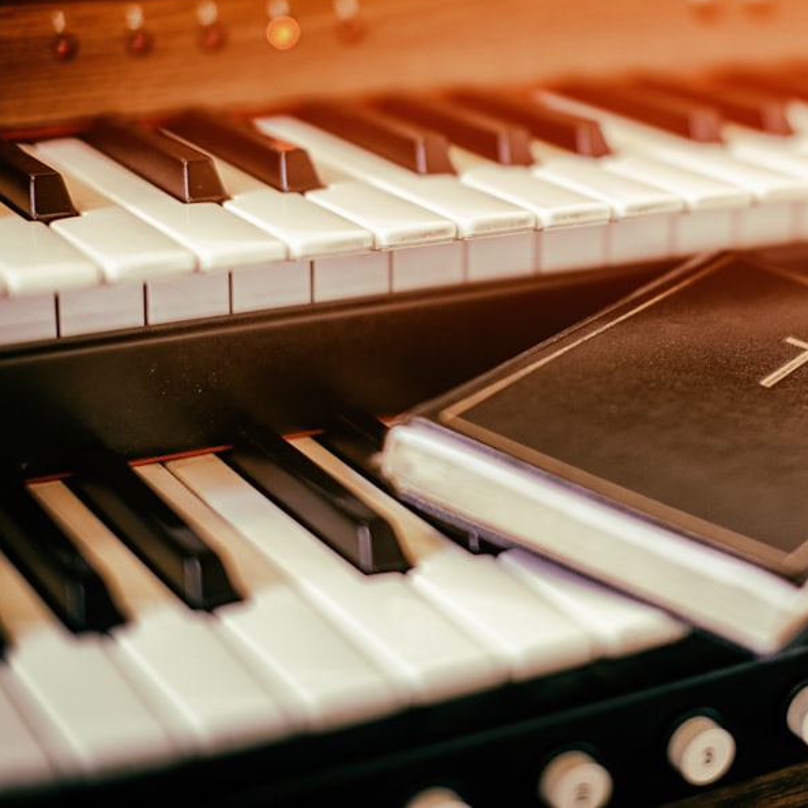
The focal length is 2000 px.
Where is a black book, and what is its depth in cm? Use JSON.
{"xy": [718, 444], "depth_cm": 39.5}
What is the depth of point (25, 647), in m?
0.352
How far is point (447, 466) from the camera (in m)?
0.392
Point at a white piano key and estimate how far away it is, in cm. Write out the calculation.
Position in the image: (350, 592)
Edge pixels: (176, 461), (478, 690)
Size in the image = √((478 − 176)² + (690 − 461)²) = 379 px
Actual size ≈ 7.1 cm
Depth = focal length × actual size ÷ size in the image = 2000 × 7.1 ÷ 379 = 37.5 cm
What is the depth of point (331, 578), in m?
0.382
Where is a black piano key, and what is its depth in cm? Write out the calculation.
Position in the image: (316, 500)
Edge pixels: (237, 438), (406, 570)
Size in the image = √((406 − 237)² + (570 − 438)²) = 214 px
Actual size ≈ 4.3 cm
Depth = focal length × actual size ÷ size in the image = 2000 × 4.3 ÷ 214 = 40.2 cm
